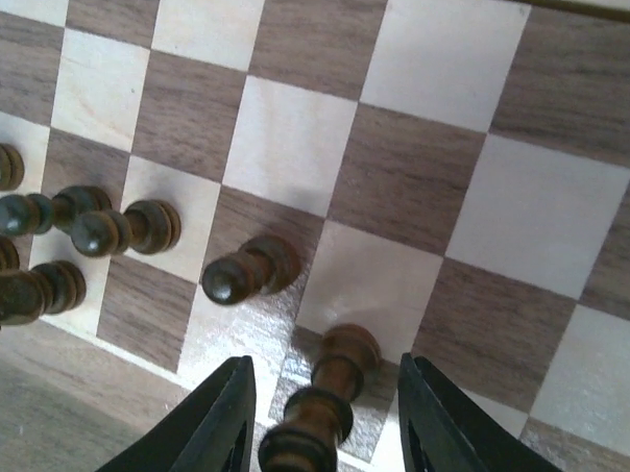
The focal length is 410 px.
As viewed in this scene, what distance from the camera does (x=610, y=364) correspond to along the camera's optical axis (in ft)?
0.294

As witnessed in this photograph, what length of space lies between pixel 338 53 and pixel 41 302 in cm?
10.6

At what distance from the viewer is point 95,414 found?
167mm

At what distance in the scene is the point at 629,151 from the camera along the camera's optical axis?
8.4 centimetres

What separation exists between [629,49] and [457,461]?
0.087 m

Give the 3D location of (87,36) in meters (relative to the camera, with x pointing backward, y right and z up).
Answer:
(-0.118, -0.066, 0.058)

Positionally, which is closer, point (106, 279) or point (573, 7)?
point (573, 7)

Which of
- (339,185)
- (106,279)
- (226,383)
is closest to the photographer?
(226,383)

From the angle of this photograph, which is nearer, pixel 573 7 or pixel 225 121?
pixel 573 7

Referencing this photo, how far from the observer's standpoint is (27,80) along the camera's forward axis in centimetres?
12.6

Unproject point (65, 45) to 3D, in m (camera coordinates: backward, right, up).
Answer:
(-0.120, -0.074, 0.057)

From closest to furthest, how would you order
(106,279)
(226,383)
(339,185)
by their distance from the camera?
1. (226,383)
2. (339,185)
3. (106,279)

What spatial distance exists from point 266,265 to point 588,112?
7.8 cm

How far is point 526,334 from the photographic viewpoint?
3.70 inches

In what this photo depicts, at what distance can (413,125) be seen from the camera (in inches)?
3.76

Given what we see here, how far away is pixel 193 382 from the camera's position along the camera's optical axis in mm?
122

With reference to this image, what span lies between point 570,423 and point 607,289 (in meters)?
0.033

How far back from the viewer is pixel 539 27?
8.6cm

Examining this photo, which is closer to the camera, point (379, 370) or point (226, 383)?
point (226, 383)

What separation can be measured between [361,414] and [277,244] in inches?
1.99

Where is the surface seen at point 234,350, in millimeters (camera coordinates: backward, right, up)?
(-117, -23, -33)

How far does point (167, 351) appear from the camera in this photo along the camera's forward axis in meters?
0.123

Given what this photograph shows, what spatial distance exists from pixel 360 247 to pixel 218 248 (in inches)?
1.57
